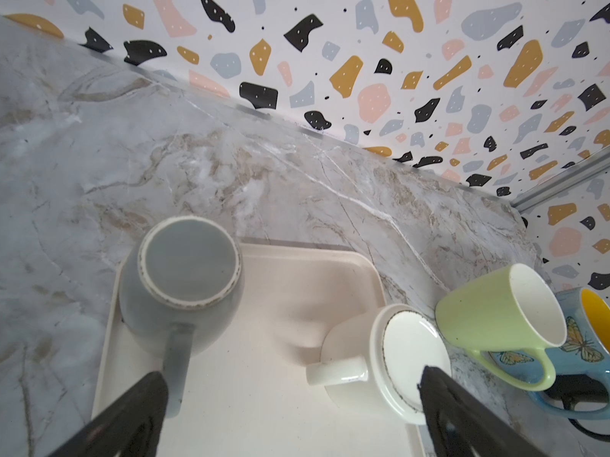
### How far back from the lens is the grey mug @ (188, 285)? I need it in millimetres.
129 mm

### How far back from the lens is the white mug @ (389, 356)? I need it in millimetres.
187 mm

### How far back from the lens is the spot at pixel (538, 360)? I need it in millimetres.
253 mm

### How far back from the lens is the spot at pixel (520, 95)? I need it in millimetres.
415 mm

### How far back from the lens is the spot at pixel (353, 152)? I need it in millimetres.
421 mm

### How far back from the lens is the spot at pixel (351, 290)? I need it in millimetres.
297 mm

